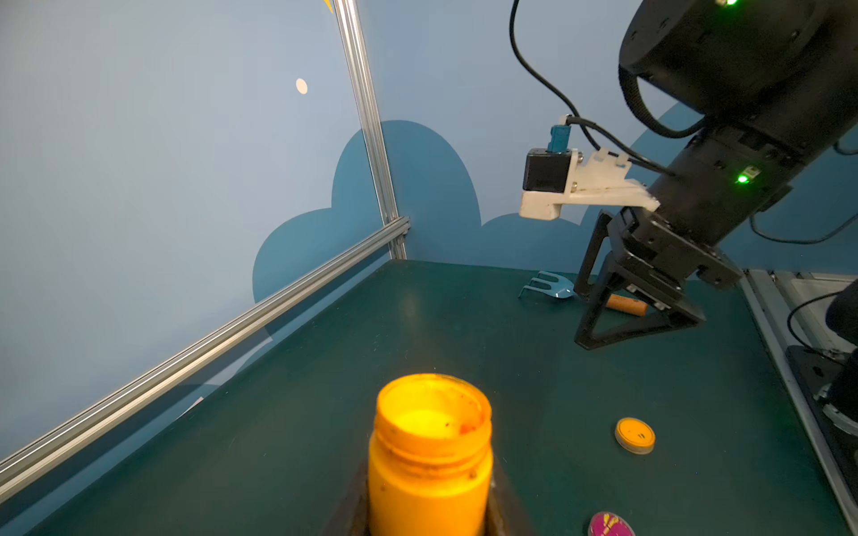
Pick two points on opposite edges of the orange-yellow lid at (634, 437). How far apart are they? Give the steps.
Physical size ≈ 3.5 cm
Edges: (630, 451), (639, 420)
Apparent size = √((639 − 630)² + (451 − 420)²) = 32 px
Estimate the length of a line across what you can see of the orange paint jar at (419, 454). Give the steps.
Physical size ≈ 2.8 cm
Edges: (369, 454), (492, 454)
Apparent size = 492 − 369 = 123 px
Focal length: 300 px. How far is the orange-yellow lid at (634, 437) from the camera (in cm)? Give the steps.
Depth = focal length × physical size / apparent size = 300 × 3.5 / 32 = 32.8 cm
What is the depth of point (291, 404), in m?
0.43
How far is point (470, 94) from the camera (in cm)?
58.5
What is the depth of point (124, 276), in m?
0.40
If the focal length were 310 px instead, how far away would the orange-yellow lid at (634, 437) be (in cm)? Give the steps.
Depth = focal length × physical size / apparent size = 310 × 3.5 / 32 = 33.9 cm
